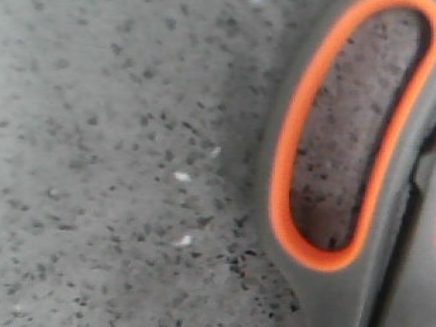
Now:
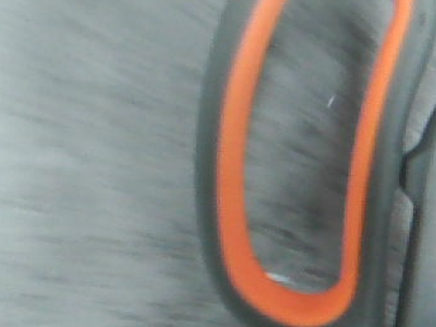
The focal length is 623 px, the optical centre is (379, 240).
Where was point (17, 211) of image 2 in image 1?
out of view
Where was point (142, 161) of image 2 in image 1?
[42, 38]
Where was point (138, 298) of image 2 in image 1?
[36, 187]
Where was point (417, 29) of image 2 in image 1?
moved
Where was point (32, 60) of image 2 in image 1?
out of view
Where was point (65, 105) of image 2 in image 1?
out of view
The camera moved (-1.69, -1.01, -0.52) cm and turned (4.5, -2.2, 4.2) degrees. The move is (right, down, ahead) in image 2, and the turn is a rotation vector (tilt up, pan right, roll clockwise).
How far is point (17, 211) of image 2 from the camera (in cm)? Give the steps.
Match in image 1: out of view, so can't triangulate
Estimated depth: about 17.2 cm
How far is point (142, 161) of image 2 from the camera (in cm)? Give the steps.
Match in image 1: (42, 38)
Lens distortion: small
Without the rotation = (42, 38) rotated by (-4.5, 2.2, -4.2) degrees = (67, 117)
Parallax in x = 67 - 142 = -75 px
Pixels from centre = 67 - 379 = -312 px
Depth = (focal length * move right - pixels from centre * move ahead) / parallax = (623 * (-1.69) - (-312) * (-0.52)) / (-75) = (-1052.87 - 162.24) / (-75) = -1215.11 / (-75) = 16.2 cm
